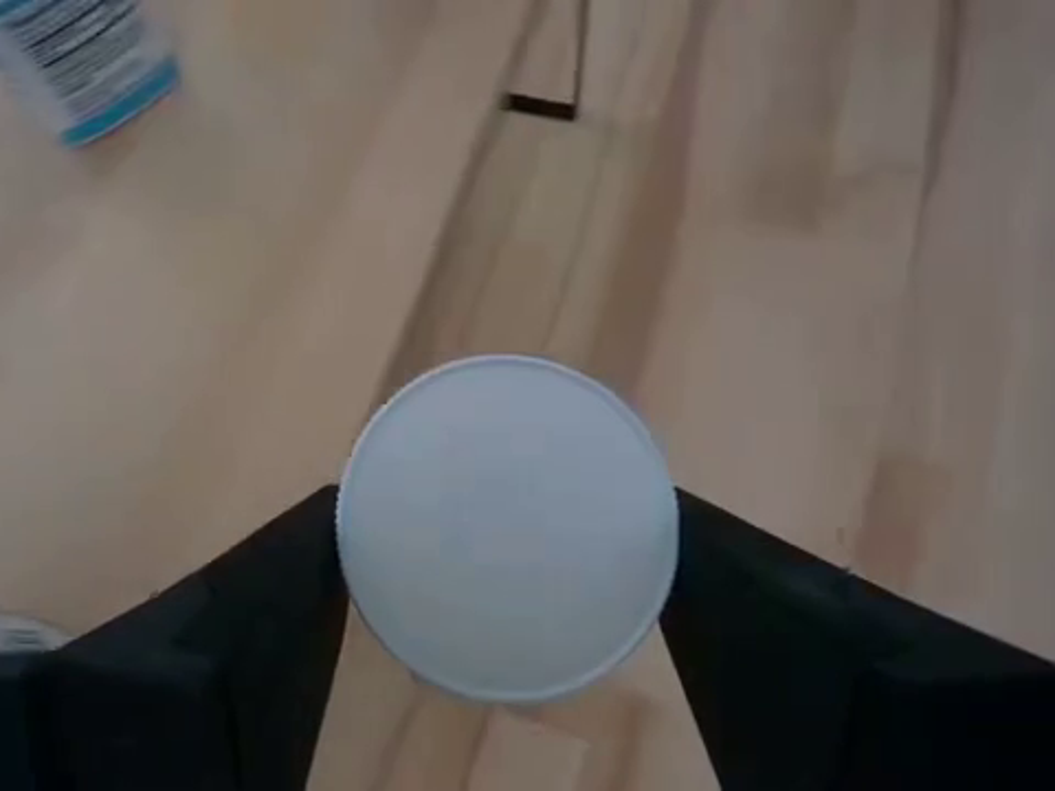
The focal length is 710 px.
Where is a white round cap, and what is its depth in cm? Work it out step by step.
Location: (511, 506)
Endpoints: (388, 647), (627, 408)
Size in pixels = √((627 - 388)² + (647 - 408)²) = 338 px
Actual size ≈ 4.3 cm
Distance from the camera = focal length · actual size / size in pixels = 710 · 4.3 / 338 = 9.0 cm
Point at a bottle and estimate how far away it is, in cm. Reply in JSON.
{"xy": [80, 53], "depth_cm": 21.7}
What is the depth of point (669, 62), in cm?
41.2
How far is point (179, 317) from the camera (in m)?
0.22
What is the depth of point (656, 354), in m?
0.35
